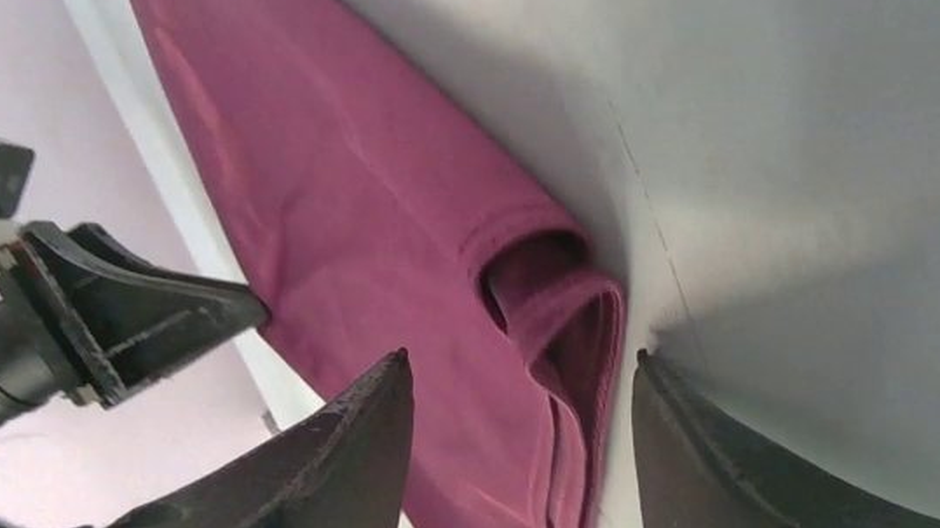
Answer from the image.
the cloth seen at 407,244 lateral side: Left.
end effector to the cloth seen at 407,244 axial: 5.6 cm.
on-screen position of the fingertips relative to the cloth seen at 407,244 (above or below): Below.
